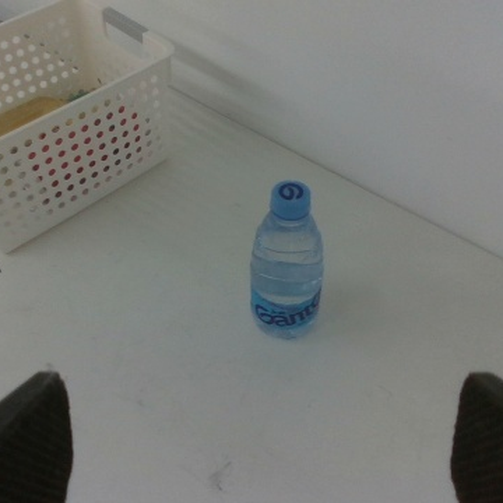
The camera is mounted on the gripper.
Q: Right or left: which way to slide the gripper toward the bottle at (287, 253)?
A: right
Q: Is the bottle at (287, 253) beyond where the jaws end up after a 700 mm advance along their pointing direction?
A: no
